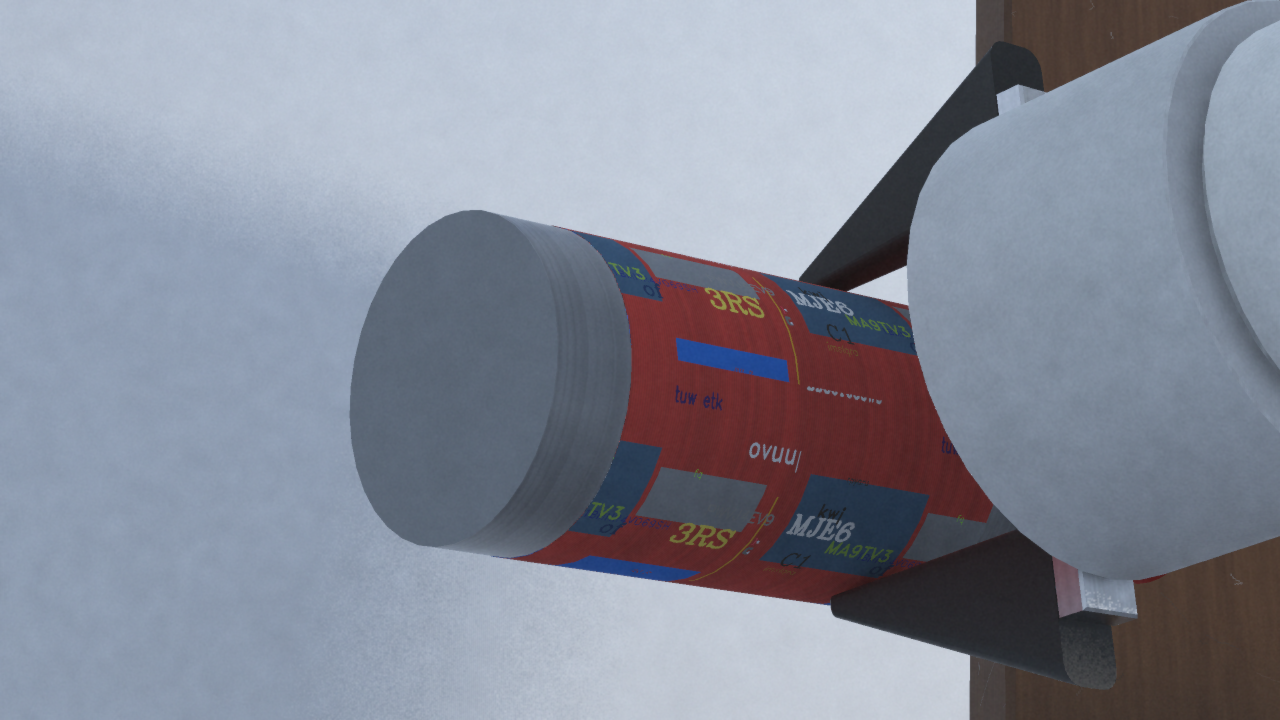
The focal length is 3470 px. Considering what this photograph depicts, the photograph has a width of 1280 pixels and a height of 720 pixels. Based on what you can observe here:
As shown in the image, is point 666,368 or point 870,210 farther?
point 870,210

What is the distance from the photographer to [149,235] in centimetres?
189.4

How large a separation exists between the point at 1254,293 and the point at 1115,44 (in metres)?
0.636

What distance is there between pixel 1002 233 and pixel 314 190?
145.8 cm

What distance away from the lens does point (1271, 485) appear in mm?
516

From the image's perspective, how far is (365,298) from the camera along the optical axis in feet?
6.268

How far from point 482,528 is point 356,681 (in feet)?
3.836

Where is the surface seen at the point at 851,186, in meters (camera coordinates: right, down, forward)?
(0.129, -0.106, 2.126)

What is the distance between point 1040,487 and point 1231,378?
0.043 meters

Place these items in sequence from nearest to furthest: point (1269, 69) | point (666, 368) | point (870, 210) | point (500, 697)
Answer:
point (1269, 69) → point (666, 368) → point (870, 210) → point (500, 697)

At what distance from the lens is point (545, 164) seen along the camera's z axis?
2048 mm

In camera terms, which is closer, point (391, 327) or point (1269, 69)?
point (1269, 69)

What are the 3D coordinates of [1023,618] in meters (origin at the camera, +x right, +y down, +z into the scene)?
(0.062, 0.042, 0.559)

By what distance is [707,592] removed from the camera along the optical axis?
71.78 inches

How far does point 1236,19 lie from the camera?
20.77 inches

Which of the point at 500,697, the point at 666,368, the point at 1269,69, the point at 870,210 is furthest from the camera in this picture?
the point at 500,697

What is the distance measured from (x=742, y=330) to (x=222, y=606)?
1173 millimetres

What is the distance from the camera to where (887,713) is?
5.900 ft

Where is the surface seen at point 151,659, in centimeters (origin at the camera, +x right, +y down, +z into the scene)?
(-23.5, 14.4, 167.0)

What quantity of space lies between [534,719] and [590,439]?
1.189 meters

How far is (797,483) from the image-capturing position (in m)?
0.570

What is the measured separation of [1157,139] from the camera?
50.8cm

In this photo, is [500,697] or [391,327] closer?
[391,327]
